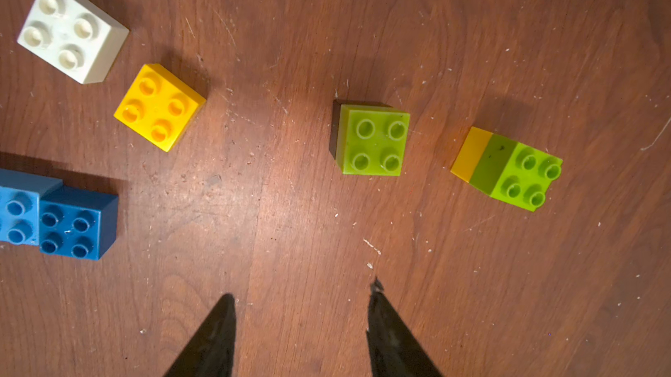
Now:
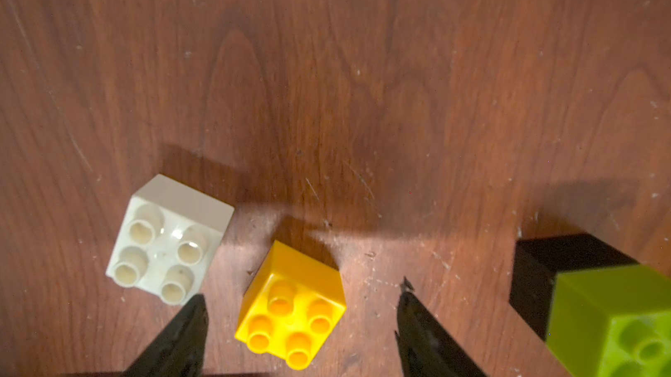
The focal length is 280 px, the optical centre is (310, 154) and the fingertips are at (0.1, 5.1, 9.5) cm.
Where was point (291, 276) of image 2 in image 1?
[160, 72]
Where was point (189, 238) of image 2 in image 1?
[83, 18]
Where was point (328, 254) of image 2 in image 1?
[199, 84]
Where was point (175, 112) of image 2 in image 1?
out of view
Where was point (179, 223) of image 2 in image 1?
[77, 8]
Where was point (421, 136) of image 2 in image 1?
[269, 2]
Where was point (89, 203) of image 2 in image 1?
[12, 2]
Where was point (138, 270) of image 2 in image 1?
[42, 39]
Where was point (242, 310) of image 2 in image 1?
[122, 97]
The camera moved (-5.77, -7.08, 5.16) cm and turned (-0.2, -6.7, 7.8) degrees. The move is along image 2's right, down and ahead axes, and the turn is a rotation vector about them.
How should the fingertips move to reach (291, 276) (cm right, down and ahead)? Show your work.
Match in image 1: (160, 72)
Lens distortion: small, but non-square pixels can throw off triangulation
Depth by eye ≈ 10.2 cm
Right of the camera ≈ -0.7 cm
Down from the camera ≈ 4.1 cm
From the fingertips = (right, down, depth) - fingertips = (-0.7, 4.1, 10.2) - (0.1, 5.1, 9.5) = (-0.8, -1.0, 0.7) cm
Between the fingers? maybe
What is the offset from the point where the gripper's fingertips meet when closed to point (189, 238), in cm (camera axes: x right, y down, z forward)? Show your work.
Match in image 1: (83, 18)
Lens distortion: small, but non-square pixels can throw off triangulation
Depth by eye ≈ 9.2 cm
Right of the camera ≈ -4.0 cm
Down from the camera ≈ 2.6 cm
From the fingertips = (right, down, depth) - fingertips = (-4.0, 2.6, 9.2) - (0.1, 5.1, 9.5) = (-4.1, -2.5, -0.3) cm
Between the fingers? no
